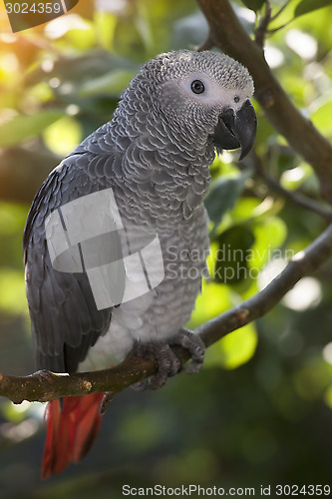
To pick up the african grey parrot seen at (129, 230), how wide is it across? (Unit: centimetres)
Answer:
Maybe 11.9cm.
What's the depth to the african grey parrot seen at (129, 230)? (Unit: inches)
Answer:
Depth: 21.3in.
